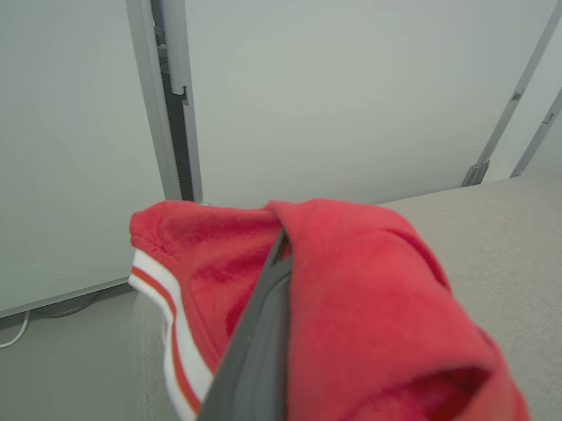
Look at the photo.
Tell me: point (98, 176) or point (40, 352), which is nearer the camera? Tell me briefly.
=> Between point (40, 352) and point (98, 176), the nearer to the camera turns out to be point (98, 176).
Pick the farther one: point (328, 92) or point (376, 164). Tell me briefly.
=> Of point (328, 92) and point (376, 164), the one farther from the camera is point (376, 164).
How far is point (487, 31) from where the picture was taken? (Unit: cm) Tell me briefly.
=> Point (487, 31) sits 66.0cm from the camera.
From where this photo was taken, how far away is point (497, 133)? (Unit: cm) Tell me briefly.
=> From the viewpoint of this photo, point (497, 133) is 94.0cm away.
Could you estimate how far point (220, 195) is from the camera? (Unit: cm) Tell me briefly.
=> The range from the camera to point (220, 195) is 67.8cm.
